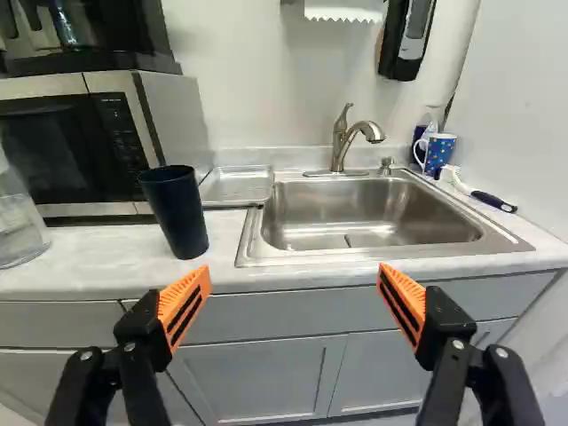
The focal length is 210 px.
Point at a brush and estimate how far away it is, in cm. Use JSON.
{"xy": [480, 193], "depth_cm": 61.8}
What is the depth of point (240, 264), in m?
0.404
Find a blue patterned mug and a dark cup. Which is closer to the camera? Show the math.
Blue patterned mug: pixel (437, 153), depth ~ 75.0 cm
Dark cup: pixel (173, 211), depth ~ 36.2 cm
Depths: 36.2 < 75.0
Closer: dark cup
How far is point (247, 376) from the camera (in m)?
0.598
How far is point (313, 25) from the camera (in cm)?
67.4
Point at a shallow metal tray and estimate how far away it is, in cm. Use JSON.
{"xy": [238, 184], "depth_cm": 74.7}
